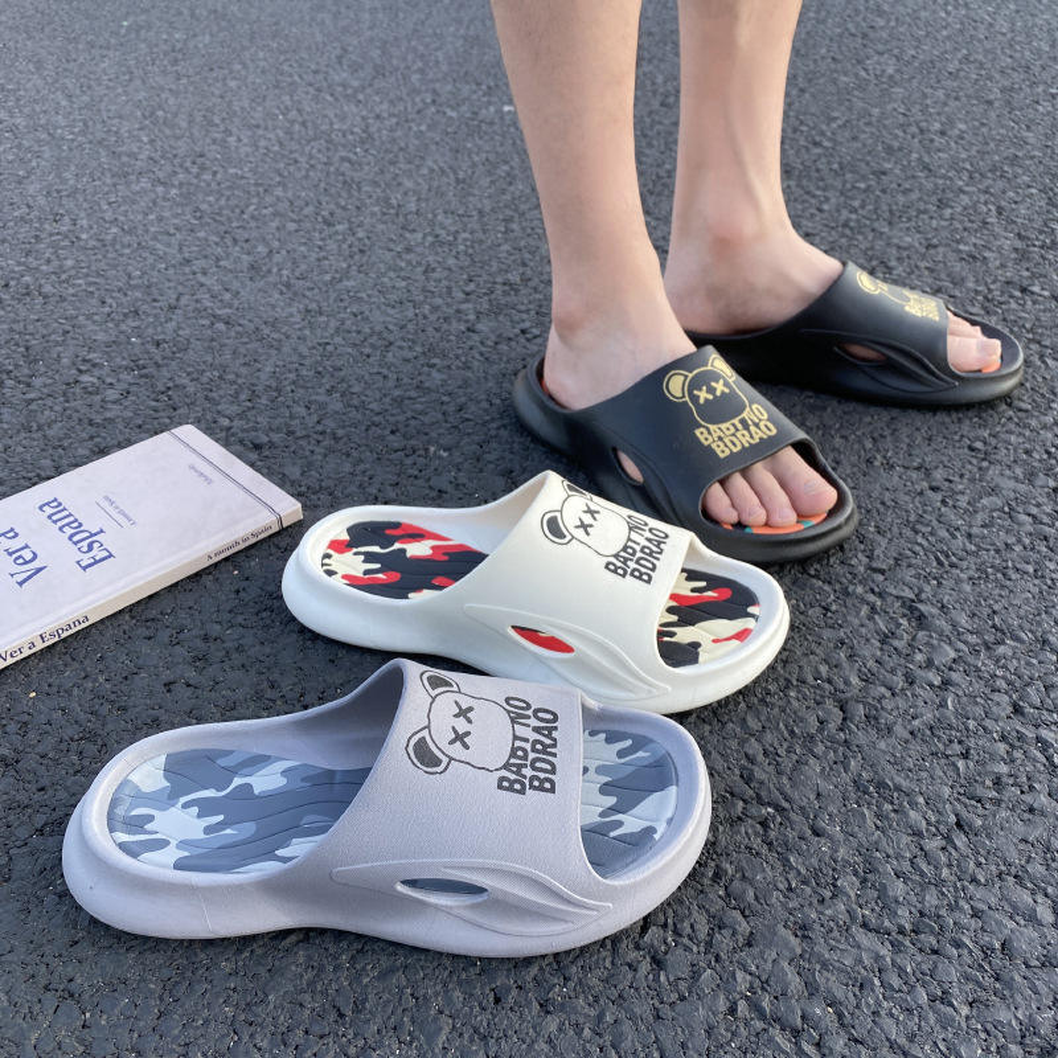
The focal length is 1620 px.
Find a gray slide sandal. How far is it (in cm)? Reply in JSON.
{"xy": [401, 819], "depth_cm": 69.4}
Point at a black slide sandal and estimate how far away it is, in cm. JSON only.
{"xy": [687, 450], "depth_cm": 90.9}
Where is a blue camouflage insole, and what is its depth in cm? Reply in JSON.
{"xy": [314, 798], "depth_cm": 76.1}
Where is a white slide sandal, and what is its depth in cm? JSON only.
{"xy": [545, 594], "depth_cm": 80.6}
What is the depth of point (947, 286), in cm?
117.5
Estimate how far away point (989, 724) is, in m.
0.814
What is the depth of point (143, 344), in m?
1.112
